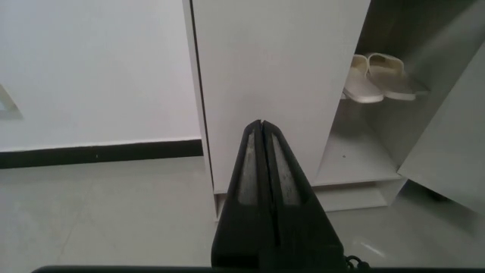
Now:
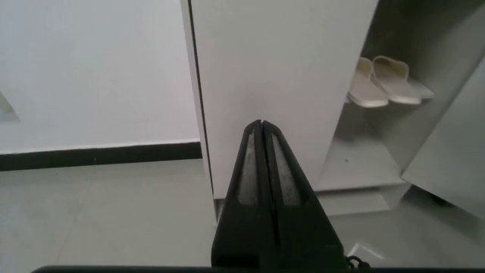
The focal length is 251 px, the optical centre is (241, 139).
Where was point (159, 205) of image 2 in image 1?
[160, 202]
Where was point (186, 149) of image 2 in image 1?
[188, 147]
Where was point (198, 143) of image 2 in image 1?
[199, 141]
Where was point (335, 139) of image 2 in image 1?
[332, 134]
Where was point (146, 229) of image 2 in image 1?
[148, 225]
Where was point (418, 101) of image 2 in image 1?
[413, 97]
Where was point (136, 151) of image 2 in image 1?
[137, 148]
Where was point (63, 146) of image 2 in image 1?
[65, 144]
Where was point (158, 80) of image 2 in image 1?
[158, 79]
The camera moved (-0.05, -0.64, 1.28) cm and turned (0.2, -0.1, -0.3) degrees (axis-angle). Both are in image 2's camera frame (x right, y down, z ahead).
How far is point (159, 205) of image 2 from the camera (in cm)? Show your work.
Same point in image 1: (160, 202)
Lens distortion: small
Corrected for the turn = (160, 202) rotated by (-0.2, 0.1, 0.3) degrees = (160, 202)
Parallax in y = 202 - 205 = -3 px, too small to triangulate
Depth by eye ≈ 71.4 cm
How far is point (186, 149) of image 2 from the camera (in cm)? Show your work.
Same point in image 1: (188, 147)
Lens distortion: small
Corrected for the turn = (188, 147) rotated by (-0.2, 0.1, 0.3) degrees = (188, 148)
Parallax in x = 188 - 186 = 2 px, too small to triangulate
Depth by eye ≈ 80.7 cm
